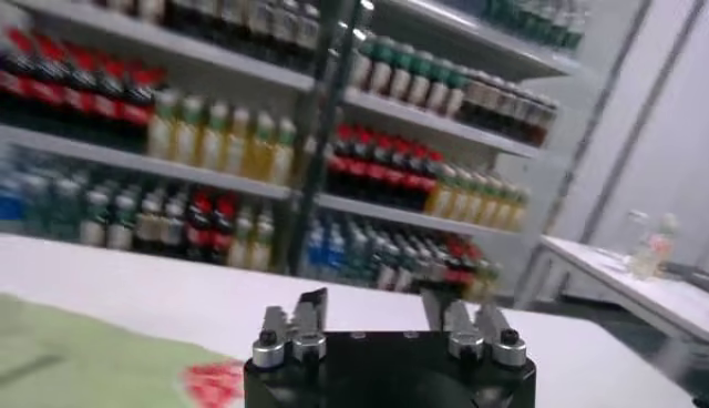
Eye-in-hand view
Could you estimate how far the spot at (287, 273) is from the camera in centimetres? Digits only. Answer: 122
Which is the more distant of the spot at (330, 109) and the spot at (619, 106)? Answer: spot at (619, 106)
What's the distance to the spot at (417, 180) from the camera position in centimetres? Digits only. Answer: 134
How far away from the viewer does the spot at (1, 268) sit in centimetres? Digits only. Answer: 37
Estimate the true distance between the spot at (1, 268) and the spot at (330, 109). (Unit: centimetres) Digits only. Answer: 84
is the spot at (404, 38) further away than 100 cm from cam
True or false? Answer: True
